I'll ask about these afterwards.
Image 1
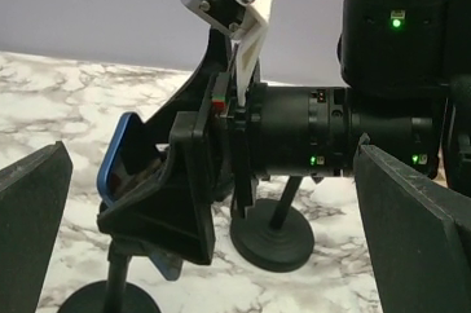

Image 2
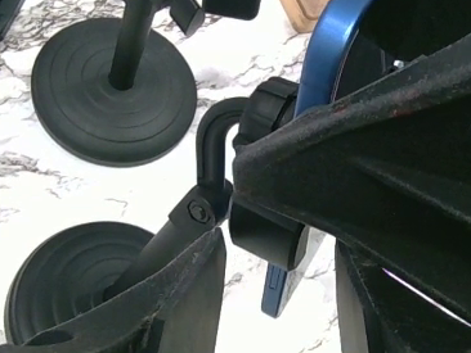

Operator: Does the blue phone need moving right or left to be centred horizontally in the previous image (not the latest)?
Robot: right
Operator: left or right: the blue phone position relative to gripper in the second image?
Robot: right
